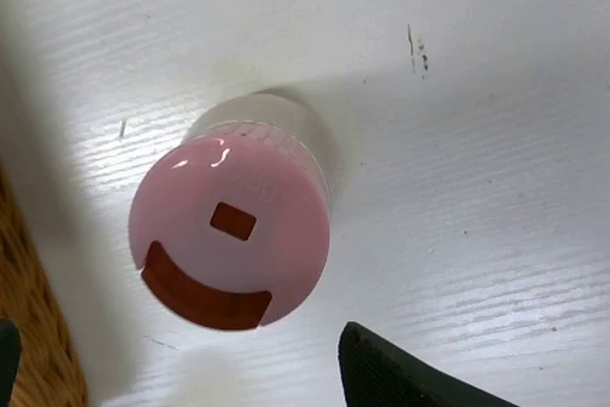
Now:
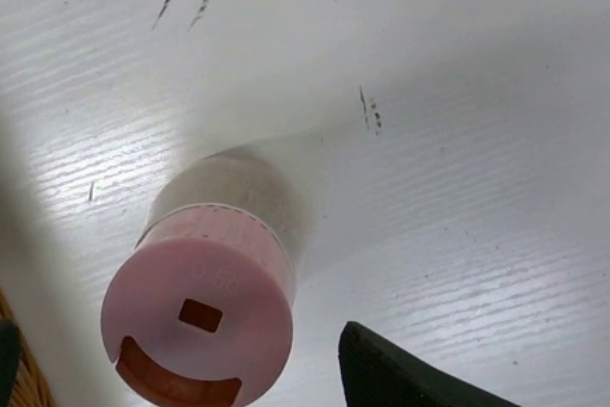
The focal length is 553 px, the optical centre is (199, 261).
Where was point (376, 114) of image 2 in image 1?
[424, 56]
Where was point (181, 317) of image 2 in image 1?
[213, 223]
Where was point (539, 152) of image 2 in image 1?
[596, 103]
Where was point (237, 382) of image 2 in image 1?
[267, 295]
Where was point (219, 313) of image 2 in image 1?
[253, 219]
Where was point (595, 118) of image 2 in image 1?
out of view
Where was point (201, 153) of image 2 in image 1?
[237, 92]
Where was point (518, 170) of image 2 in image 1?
[571, 122]
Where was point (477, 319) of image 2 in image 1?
[515, 280]
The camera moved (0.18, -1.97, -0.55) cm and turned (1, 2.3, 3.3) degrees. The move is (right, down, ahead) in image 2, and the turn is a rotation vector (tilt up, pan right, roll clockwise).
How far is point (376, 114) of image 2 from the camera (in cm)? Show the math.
Match in image 1: (424, 56)
Lens distortion: small
Corrected for the turn = (424, 56) rotated by (-1, -2.3, -3.3) degrees = (386, 58)
Disparity in y = 58 - 114 = -56 px
Pixels from centre = 58 - 261 = -203 px
Depth = (focal length * move down - pixels from centre * move ahead) / disparity = (553 * (-1.97) - (-203) * (-0.55)) / (-56) = (-1089.41 - 111.65) / (-56) = -1201.06 / (-56) = 21.4 cm
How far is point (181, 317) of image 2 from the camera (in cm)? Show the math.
Match in image 1: (213, 223)
Lens distortion: small
Corrected for the turn = (213, 223) rotated by (-1, -2.3, -3.3) degrees = (189, 233)
Disparity in y = 233 - 317 = -84 px
Pixels from centre = 233 - 261 = -28 px
Depth = (focal length * move down - pixels from centre * move ahead) / disparity = (553 * (-1.97) - (-28) * (-0.55)) / (-84) = (-1089.41 - 15.4) / (-84) = -1104.81 / (-84) = 13.2 cm
